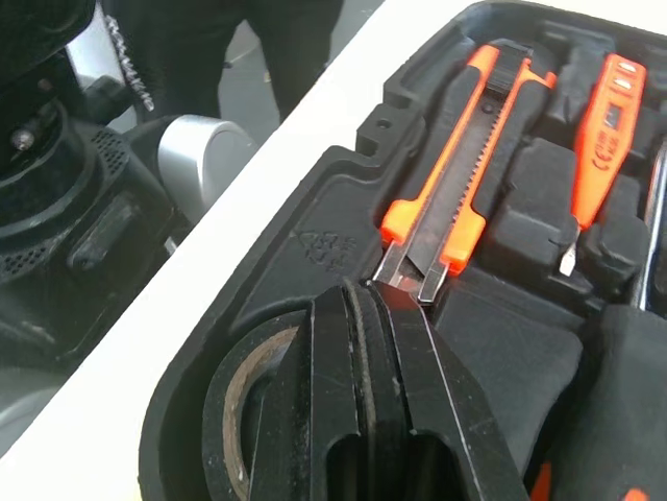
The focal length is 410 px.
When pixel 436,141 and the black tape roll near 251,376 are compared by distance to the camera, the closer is the black tape roll near 251,376.
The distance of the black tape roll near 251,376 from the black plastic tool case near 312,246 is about 3.7cm.
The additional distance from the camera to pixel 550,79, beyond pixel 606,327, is 7.2cm.
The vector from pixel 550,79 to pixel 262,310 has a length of 15.4cm.
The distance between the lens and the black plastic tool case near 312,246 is 11.1cm.
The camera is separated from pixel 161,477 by 7.7cm.
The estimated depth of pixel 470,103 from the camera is 15.3cm.
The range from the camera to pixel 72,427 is 10.3cm.
